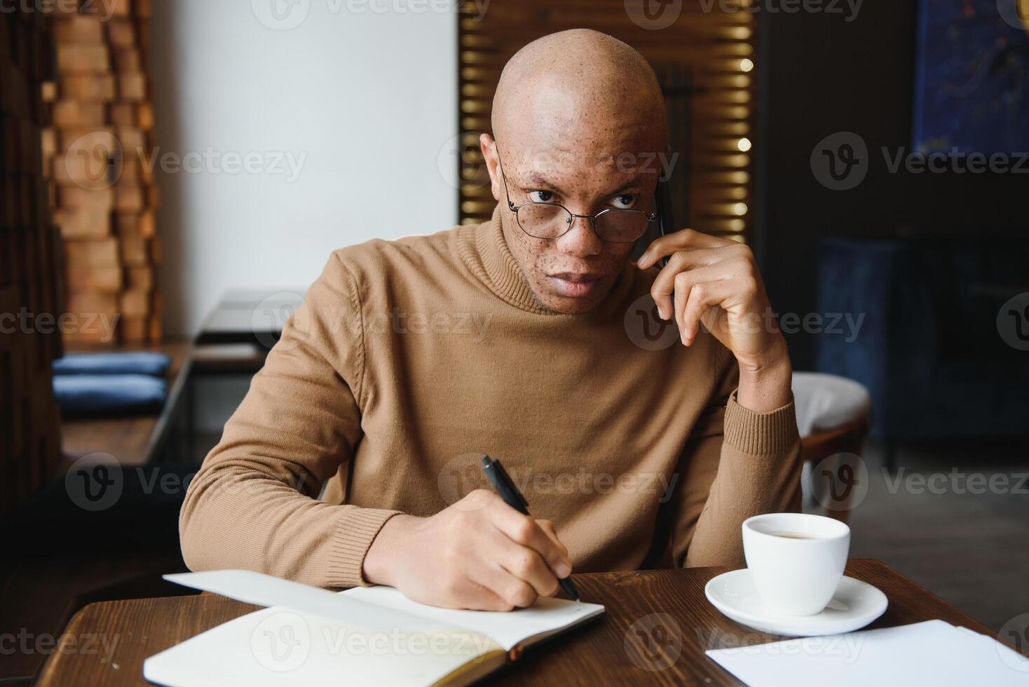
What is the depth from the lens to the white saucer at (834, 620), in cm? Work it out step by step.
Opposite edges: (705, 596), (887, 608)
Real size parallel to the image plane ≈ 15.5 cm
Apparent size = √((887 - 705)² + (608 - 596)²) = 182 px
Focal length ≈ 950 px
Distance = focal length · real size / apparent size = 950 · 15.5 / 182 = 80.9 cm
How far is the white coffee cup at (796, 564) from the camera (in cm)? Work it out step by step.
Opposite edges: (742, 548), (849, 548)
Real size parallel to the image plane ≈ 8.8 cm
Apparent size = 849 - 742 = 107 px
Distance = focal length · real size / apparent size = 950 · 8.8 / 107 = 78.1 cm
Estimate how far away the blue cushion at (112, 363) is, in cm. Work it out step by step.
Opposite edges: (53, 362), (171, 364)
Real size parallel to the image plane ≈ 36.6 cm
Apparent size = √((171 - 53)² + (364 - 362)²) = 118 px
Distance = focal length · real size / apparent size = 950 · 36.6 / 118 = 294.7 cm
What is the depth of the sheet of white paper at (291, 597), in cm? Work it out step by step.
Opposite edges: (184, 573), (446, 630)
Real size parallel to the image plane ≈ 19.3 cm
Apparent size = √((446 - 184)² + (630 - 573)²) = 268 px
Distance = focal length · real size / apparent size = 950 · 19.3 / 268 = 68.4 cm
